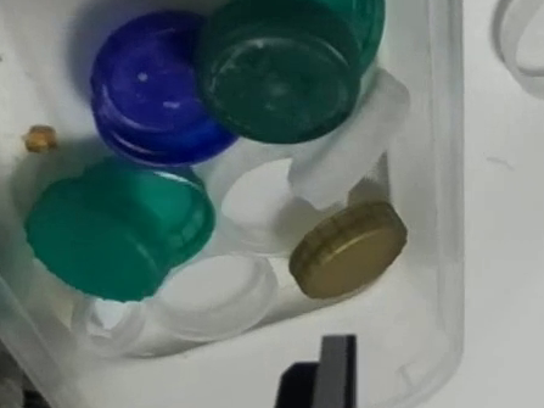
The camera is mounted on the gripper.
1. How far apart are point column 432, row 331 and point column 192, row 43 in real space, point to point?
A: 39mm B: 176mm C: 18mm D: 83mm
B
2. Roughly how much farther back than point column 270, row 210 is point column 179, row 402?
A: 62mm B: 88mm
A
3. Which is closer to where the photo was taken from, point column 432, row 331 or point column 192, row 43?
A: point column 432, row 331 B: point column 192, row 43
B
